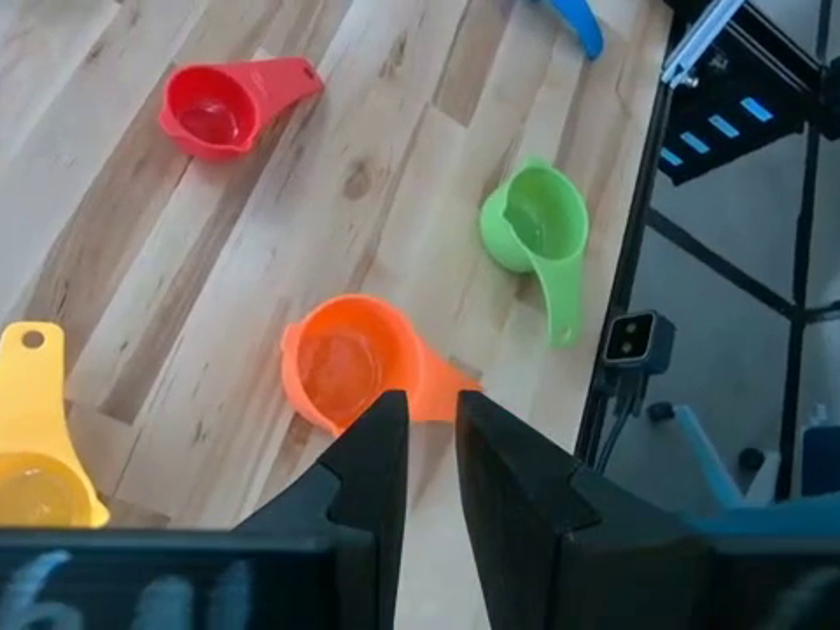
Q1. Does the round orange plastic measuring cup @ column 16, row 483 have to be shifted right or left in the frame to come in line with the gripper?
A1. right

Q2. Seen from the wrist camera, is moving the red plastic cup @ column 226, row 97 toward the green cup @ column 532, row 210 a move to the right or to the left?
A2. right

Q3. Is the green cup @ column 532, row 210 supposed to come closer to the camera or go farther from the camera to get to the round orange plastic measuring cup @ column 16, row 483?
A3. closer

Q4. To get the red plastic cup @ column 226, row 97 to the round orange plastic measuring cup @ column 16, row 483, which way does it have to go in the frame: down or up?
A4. down

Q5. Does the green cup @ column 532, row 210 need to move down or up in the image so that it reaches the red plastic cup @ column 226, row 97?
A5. up

